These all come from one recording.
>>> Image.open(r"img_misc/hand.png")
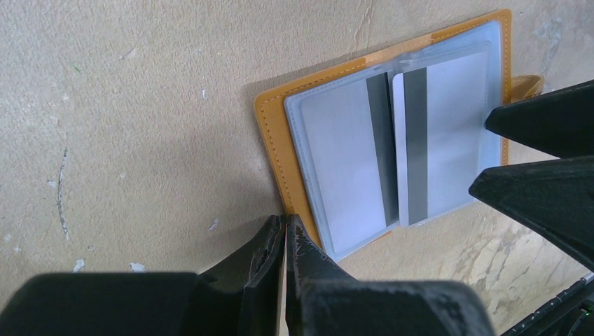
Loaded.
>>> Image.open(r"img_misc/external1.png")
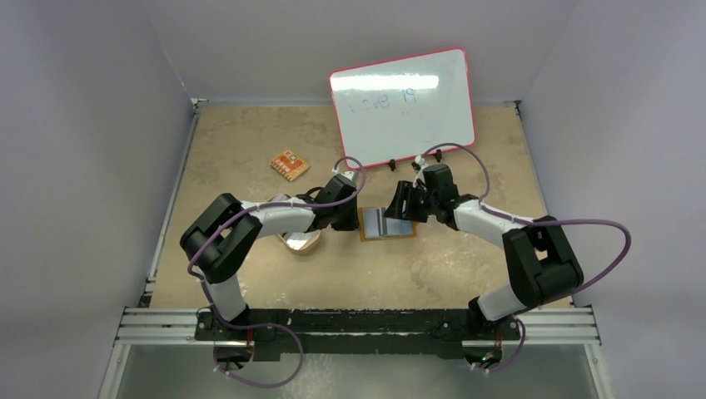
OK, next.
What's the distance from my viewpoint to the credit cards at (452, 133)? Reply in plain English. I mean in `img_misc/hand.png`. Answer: The credit cards at (452, 133) are at a depth of 16.8 centimetres.
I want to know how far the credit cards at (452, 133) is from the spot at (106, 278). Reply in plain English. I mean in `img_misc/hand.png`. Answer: In the real scene, the credit cards at (452, 133) and the spot at (106, 278) are separated by 17.5 centimetres, point to point.
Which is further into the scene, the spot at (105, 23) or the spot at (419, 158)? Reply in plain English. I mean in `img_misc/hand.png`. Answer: Comparing the spot at (419, 158) and the spot at (105, 23), the more distant object is the spot at (419, 158).
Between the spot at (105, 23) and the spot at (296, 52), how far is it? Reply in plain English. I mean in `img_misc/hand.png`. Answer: The 3D distance between the spot at (296, 52) and the spot at (105, 23) comes to 7.1 centimetres.
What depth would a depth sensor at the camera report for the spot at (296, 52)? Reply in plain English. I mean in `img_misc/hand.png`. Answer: Along the camera's viewing axis, the spot at (296, 52) is 13.1 centimetres out.
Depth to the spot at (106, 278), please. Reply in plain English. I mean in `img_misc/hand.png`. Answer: From the lens, the spot at (106, 278) is about 3.3 centimetres away.
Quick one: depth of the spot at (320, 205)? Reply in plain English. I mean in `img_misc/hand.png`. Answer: The depth at the spot at (320, 205) is 15.1 centimetres.
